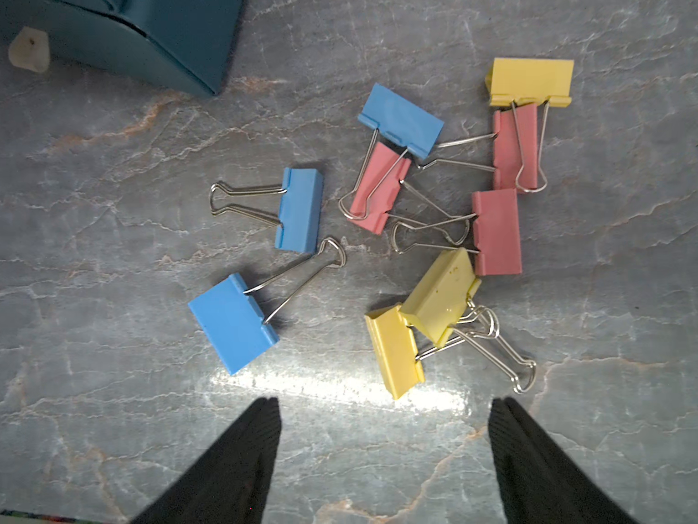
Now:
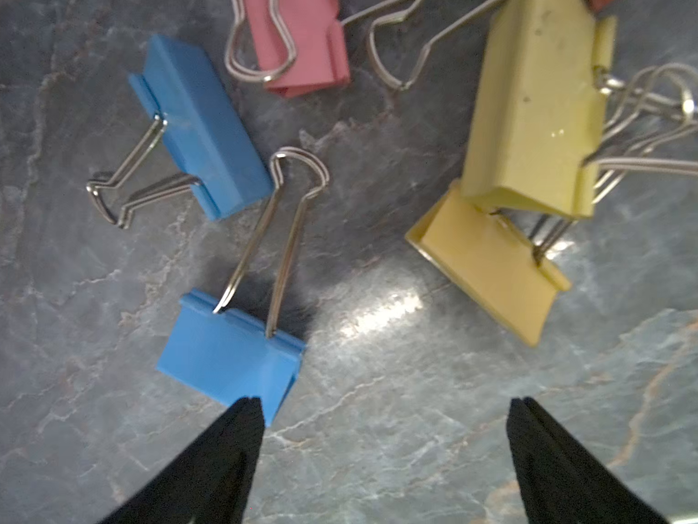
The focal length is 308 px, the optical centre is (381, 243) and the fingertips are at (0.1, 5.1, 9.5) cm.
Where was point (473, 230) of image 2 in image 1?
[396, 329]
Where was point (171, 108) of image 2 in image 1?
[294, 190]
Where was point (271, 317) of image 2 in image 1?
[271, 314]
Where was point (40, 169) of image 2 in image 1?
[189, 156]
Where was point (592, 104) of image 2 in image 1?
[462, 306]
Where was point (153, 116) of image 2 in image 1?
[282, 186]
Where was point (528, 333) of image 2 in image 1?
[396, 399]
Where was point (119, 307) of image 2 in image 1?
[166, 251]
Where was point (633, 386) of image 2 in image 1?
[431, 459]
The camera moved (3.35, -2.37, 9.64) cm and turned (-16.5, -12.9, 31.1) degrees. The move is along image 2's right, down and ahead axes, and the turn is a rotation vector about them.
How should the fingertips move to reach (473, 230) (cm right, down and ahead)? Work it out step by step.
Same point in image 1: (396, 329)
Lens distortion: small, but non-square pixels can throw off triangulation
Depth ≈ 9.6 cm
Right of the camera = (x - centre x) * depth / focal length = (473 - 381) * 9.6 / 308 = 2.9 cm
Down from the camera = (y - centre y) * depth / focal length = (230 - 243) * 9.6 / 308 = -0.4 cm
Offset = (right, down, depth) - fingertips = (2.9, -0.4, 9.6) - (0.1, 5.1, 9.5) = (2.8, -5.5, 0.1) cm
Between the fingers? no
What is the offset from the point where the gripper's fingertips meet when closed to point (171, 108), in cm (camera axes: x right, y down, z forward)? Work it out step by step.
Same point in image 1: (294, 190)
Lens distortion: small
Corrected for the turn = (294, 190) rotated by (16.5, 12.9, -31.1) degrees = (320, 138)
Parallax in x = 320 - 171 = 149 px
Pixels from centre = 320 - 381 = -61 px
Depth = (focal length * move right - pixels from centre * move ahead) / parallax = (308 * 3.35 - (-61) * 9.64) / 149 = (1031.8 - (-588.04)) / 149 = 1619.84 / 149 = 10.9 cm
Right of the camera ≈ -7.5 cm
Down from the camera ≈ -4.4 cm
Offset = (right, down, depth) - fingertips = (-7.5, -4.4, 10.9) - (0.1, 5.1, 9.5) = (-7.6, -9.5, 1.4) cm
Between the fingers? no
